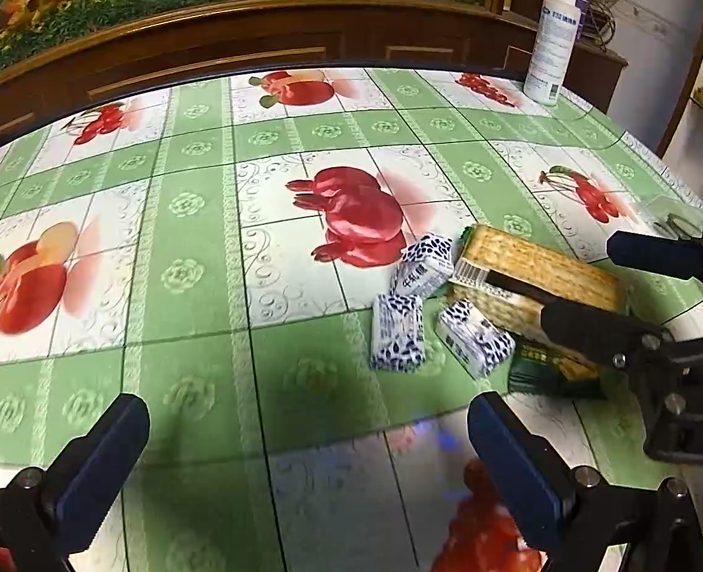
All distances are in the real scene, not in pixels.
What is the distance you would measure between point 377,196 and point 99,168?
216 mm

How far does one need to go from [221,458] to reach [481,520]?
0.104 metres

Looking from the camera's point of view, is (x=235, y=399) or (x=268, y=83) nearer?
(x=235, y=399)

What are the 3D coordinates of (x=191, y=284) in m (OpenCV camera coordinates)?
(-0.080, -0.001, 0.177)

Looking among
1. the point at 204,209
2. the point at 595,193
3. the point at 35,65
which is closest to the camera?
the point at 204,209

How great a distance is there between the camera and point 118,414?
0.277 ft

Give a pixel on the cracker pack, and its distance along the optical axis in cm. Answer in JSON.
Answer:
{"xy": [535, 270], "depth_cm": 16.8}

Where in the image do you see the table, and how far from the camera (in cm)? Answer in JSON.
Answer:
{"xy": [202, 227], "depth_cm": 20.3}

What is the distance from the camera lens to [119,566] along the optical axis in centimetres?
9.3

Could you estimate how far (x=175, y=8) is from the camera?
713mm

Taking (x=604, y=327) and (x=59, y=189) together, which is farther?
(x=59, y=189)

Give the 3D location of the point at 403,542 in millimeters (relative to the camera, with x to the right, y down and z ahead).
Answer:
(22, 92, 114)

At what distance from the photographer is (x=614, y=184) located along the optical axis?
0.935 ft

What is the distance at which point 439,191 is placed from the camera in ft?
0.782

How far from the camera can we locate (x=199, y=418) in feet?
0.448

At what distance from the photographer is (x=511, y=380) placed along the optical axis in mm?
157

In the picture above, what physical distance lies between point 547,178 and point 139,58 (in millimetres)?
984

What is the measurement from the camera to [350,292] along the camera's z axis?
0.599ft

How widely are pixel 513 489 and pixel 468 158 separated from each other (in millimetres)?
244
